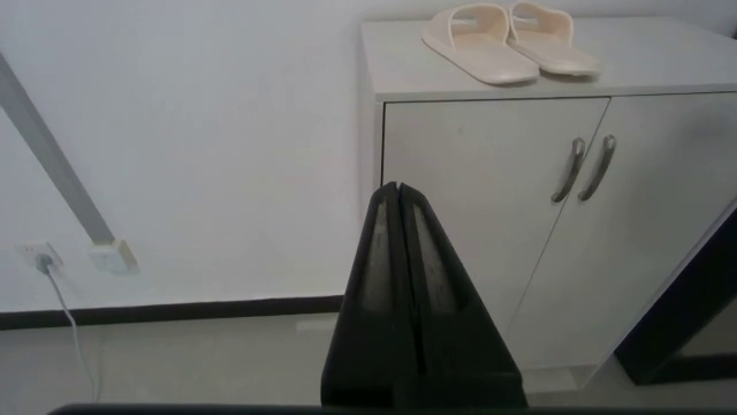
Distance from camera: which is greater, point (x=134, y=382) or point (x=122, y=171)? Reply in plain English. Of point (x=134, y=382) and point (x=122, y=171), the one with the larger depth is point (x=134, y=382).
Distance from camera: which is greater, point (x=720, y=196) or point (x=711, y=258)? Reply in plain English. Of point (x=720, y=196) and point (x=711, y=258), the one with the larger depth is point (x=711, y=258).
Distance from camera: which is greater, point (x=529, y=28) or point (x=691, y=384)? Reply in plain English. Of point (x=529, y=28) and point (x=691, y=384), the one with the larger depth is point (x=691, y=384).
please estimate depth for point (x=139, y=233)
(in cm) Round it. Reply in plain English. In this image, the depth of point (x=139, y=233) is roughly 75 centimeters.
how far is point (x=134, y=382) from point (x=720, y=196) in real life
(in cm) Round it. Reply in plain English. The direct distance between point (x=720, y=196) and point (x=134, y=382) works out to 111 centimeters.
